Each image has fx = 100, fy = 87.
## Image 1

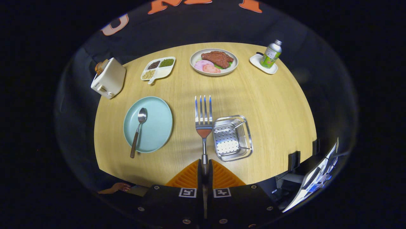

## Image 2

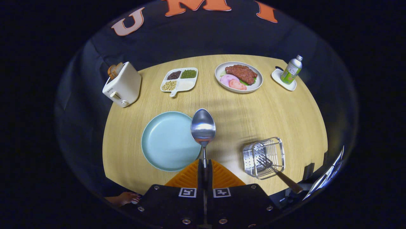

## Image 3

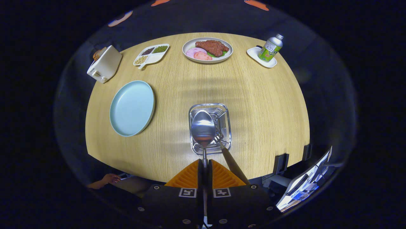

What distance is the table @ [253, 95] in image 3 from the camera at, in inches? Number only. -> 11.8
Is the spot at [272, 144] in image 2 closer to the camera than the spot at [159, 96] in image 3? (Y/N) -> Y.
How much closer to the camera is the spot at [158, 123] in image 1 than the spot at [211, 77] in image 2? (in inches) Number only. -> 4.2
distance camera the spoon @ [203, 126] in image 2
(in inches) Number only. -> 6.1
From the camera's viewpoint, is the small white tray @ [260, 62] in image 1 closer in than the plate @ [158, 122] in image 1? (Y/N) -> N.
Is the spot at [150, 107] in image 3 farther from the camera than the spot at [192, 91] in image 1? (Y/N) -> N.
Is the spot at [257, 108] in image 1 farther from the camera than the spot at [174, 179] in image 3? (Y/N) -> Y.
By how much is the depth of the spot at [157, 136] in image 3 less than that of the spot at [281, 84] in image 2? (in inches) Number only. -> 2.5
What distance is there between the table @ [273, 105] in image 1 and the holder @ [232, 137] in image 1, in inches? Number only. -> 7.9
